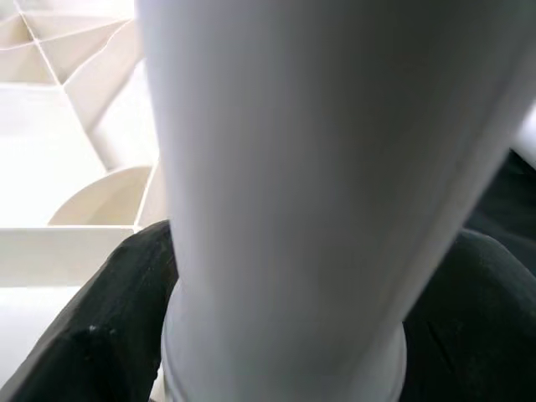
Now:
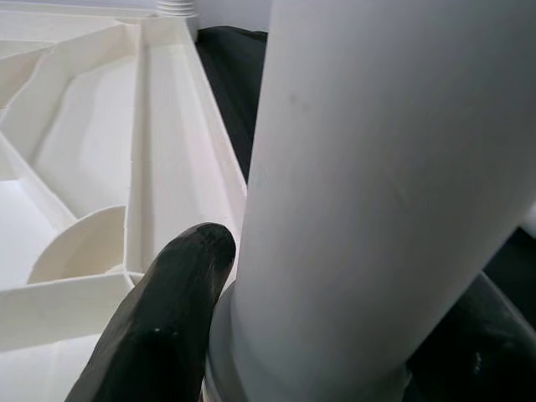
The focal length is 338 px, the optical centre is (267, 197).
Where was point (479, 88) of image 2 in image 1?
out of view
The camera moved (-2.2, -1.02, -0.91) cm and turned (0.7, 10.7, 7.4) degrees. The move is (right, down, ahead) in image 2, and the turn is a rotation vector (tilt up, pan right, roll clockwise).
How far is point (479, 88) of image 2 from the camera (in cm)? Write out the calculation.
Same point in image 1: out of view, so can't triangulate
Depth by eye ≈ 4.2 cm
